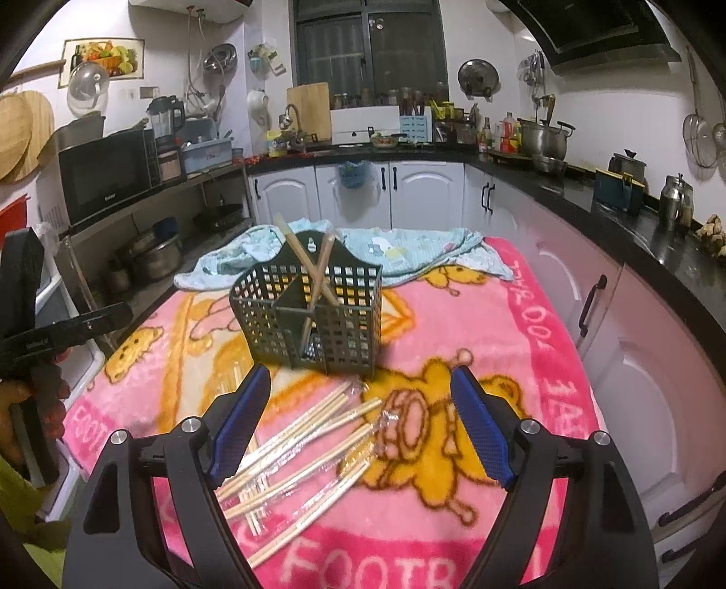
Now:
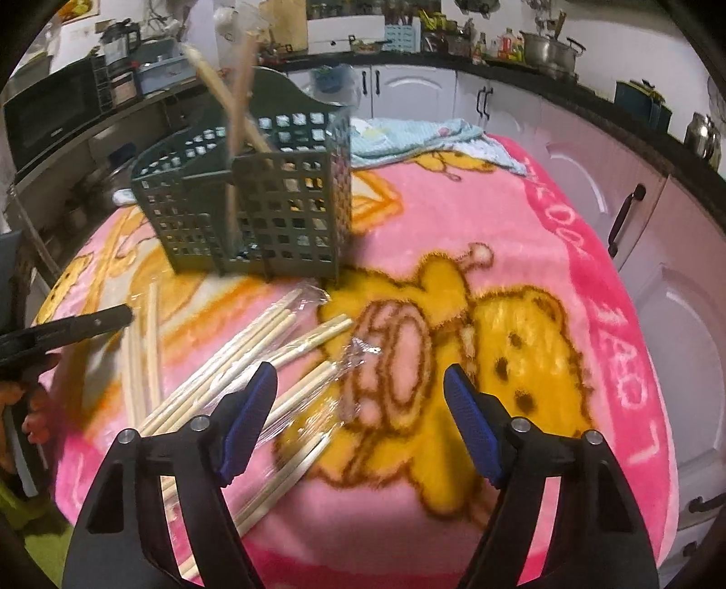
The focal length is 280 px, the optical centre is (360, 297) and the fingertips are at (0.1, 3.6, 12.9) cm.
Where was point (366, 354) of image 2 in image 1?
[390, 419]
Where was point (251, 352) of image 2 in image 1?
[321, 419]
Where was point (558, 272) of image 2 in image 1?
[521, 363]
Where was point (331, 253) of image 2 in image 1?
[370, 361]
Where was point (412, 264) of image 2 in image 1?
[419, 366]
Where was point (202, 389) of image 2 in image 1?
[289, 440]
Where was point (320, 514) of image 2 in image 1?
[362, 505]
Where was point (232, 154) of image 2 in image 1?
[313, 302]
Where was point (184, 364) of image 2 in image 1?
[273, 424]
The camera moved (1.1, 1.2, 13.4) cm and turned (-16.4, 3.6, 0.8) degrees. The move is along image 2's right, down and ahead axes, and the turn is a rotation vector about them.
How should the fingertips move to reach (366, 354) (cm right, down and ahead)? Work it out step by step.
Match in image 1: (390, 419)
Lens distortion: too large to triangulate
Estimated depth ≈ 17.3 cm
Right of the camera = (x - centre x) · depth / focal length = (366 - 360) · 17.3 / 280 = 0.4 cm
Down from the camera = (y - centre y) · depth / focal length = (354 - 297) · 17.3 / 280 = 3.5 cm
From the fingertips = (right, down, depth) - fingertips = (0.4, 3.5, 17.3) - (0.1, 3.6, 12.9) = (0.3, -0.1, 4.4) cm
Between the fingers? no
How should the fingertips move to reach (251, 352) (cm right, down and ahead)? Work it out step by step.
Match in image 1: (321, 419)
Lens distortion: small
Corrected for the turn = (321, 419) rotated by (16.4, -3.6, -0.8) degrees = (308, 333)
Shift in x = 308 - 251 = 57 px
Pixels from centre = 308 - 360 = -52 px
Depth = (focal length · move right - pixels from centre · move ahead) / shift = (280 · 1.1 - (-52) · 13.4) / 57 = (308 - (-696.8)) / 57 = 1004.8 / 57 = 17.6 cm
Right of the camera ≈ -7.3 cm
Down from the camera ≈ 3.7 cm
From the fingertips = (right, down, depth) - fingertips = (-7.3, 3.7, 17.6) - (0.1, 3.6, 12.9) = (-7.4, 0.1, 4.7) cm
Between the fingers? no
